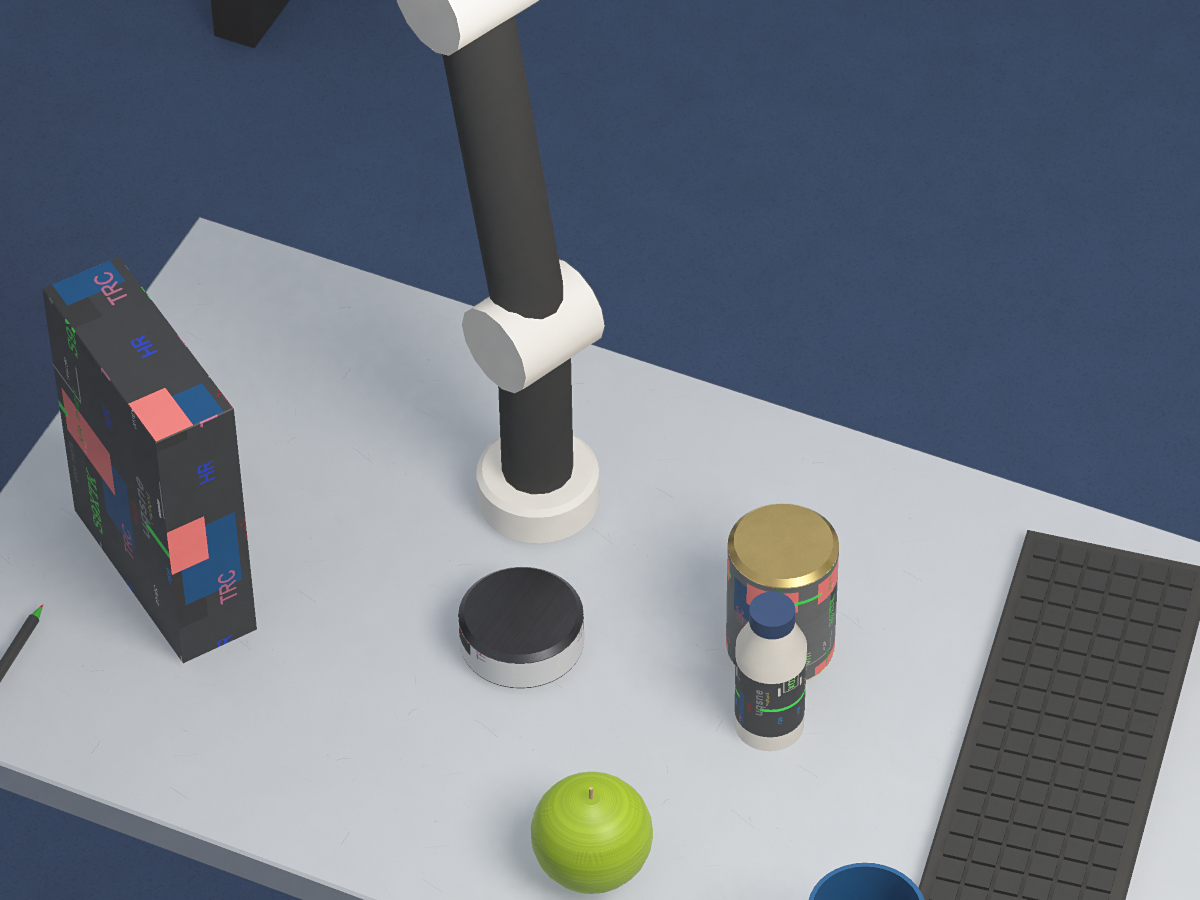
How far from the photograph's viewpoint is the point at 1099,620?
3.08 m

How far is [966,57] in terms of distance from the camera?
4.41m

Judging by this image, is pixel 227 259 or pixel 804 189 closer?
pixel 227 259

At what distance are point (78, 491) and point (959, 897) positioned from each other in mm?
683

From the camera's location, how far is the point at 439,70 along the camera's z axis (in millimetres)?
4402

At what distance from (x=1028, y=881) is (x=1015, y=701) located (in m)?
0.15

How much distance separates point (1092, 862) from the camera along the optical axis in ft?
9.65

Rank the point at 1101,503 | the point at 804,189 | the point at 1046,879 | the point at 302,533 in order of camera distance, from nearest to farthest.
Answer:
the point at 1046,879, the point at 302,533, the point at 1101,503, the point at 804,189

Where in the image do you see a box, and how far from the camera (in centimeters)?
(151, 458), 293.6 centimeters

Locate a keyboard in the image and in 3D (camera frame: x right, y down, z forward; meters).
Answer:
(1067, 726), at (0.311, 0.184, 3.017)

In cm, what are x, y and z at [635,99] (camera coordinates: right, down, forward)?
(3.4, -33.8, 437.2)

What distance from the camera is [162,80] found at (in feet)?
14.43

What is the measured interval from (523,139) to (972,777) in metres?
0.51

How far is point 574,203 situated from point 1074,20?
549 mm

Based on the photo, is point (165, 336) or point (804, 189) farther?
point (804, 189)

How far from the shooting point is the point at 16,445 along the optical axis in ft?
13.38

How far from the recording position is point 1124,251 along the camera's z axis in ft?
13.87

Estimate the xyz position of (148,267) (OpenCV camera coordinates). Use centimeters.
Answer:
(-42.1, -17.0, 422.7)

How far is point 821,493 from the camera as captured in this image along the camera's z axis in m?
3.18
